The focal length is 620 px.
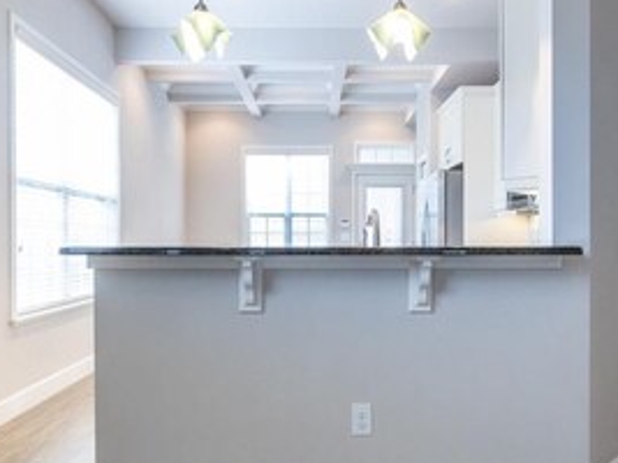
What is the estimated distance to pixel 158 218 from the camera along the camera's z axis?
23.6 ft

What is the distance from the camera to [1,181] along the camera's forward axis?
3697mm

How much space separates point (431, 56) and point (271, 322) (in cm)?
390

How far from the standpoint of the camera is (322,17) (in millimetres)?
5404

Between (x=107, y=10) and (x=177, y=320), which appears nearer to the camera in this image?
(x=177, y=320)

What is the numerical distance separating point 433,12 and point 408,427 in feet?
12.9

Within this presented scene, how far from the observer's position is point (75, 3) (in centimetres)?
477

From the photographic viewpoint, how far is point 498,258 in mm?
2360

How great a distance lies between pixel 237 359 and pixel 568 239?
1.39 meters

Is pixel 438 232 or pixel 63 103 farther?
pixel 438 232

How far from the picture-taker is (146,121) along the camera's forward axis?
6.82 metres

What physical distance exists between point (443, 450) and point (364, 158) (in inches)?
249

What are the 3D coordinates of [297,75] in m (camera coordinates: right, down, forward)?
(-0.13, -1.68, 6.78)

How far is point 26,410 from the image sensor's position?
3.83 m

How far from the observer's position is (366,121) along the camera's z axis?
8.47m

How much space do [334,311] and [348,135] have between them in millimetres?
6258

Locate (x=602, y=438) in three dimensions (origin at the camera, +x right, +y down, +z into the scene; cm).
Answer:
(121, 85, 255)

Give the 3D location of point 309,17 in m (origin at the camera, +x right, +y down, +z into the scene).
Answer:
(0.00, -1.83, 5.40)

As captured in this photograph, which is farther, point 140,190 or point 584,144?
point 140,190

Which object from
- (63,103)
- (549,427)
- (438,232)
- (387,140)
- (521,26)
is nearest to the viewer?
(549,427)

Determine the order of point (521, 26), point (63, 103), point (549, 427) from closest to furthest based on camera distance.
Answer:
point (549, 427), point (521, 26), point (63, 103)

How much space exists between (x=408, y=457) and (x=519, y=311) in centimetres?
72

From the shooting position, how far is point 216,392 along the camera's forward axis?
7.98ft
